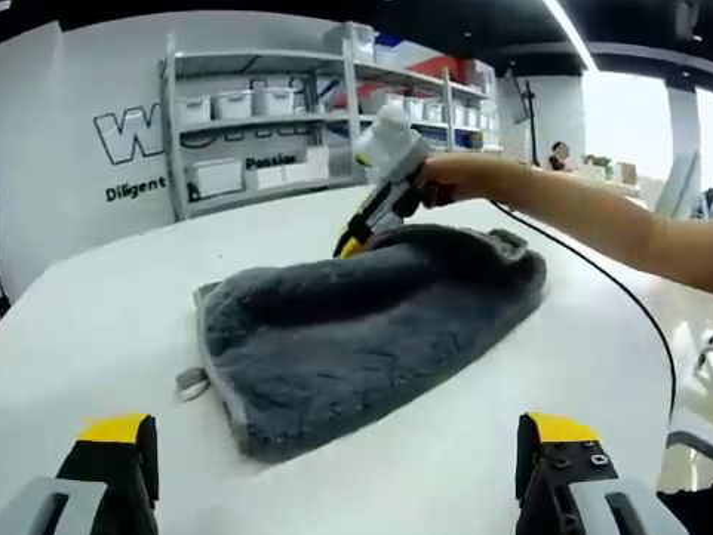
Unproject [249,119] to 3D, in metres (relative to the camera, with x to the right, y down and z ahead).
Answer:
(-0.774, -1.116, 2.063)

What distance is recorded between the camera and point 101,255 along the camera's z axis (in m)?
0.648

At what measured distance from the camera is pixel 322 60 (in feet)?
7.653

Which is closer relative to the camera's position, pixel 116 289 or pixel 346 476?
pixel 346 476

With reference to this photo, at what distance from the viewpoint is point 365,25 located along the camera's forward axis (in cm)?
244.7

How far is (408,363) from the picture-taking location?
0.633ft

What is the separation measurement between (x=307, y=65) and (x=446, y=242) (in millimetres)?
2943

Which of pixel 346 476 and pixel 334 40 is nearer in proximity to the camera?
pixel 346 476

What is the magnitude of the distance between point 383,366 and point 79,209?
2.737 metres

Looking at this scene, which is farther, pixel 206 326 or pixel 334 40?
pixel 334 40

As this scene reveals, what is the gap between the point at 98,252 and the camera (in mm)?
694

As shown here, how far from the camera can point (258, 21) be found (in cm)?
236.0

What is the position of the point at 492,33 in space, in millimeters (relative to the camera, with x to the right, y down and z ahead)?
(2145, -3579, 3463)

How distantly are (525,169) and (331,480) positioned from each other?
0.358 metres

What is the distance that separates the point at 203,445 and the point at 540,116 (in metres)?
7.110

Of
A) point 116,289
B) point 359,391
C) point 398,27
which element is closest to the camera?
point 359,391

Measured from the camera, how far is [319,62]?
243.2 centimetres

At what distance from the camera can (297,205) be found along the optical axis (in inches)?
39.31

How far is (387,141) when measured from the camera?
32.9cm

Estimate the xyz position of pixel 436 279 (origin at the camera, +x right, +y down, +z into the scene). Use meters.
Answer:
(0.068, 0.010, 0.260)

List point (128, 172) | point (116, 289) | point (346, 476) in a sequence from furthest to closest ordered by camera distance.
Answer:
1. point (128, 172)
2. point (116, 289)
3. point (346, 476)

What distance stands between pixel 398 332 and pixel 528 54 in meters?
6.331

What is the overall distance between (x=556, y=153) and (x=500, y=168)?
15.570 feet
